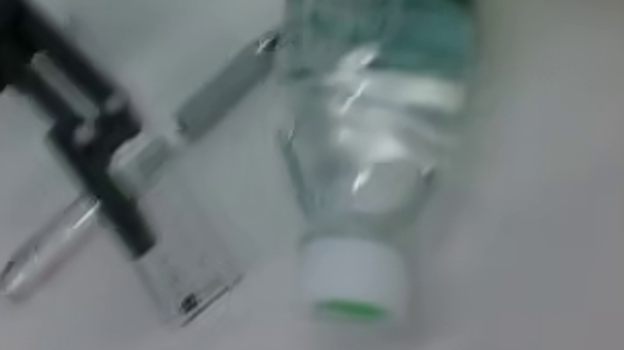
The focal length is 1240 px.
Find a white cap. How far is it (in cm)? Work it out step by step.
Pixel: (355, 278)
Edge pixels: (301, 277), (408, 277)
Size in pixels = 408 - 301 = 107 px
Real size ≈ 3.0 cm
Depth = focal length · real size / size in pixels = 1240 · 3.0 / 107 = 34.8 cm
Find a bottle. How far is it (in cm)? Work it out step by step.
Pixel: (377, 50)
Edge pixels: (281, 51), (472, 51)
Size in pixels = 472 - 281 = 191 px
Real size ≈ 5.8 cm
Depth = focal length · real size / size in pixels = 1240 · 5.8 / 191 = 37.7 cm
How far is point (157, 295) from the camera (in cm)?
38.9
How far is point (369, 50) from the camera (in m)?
0.361
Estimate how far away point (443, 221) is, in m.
0.384
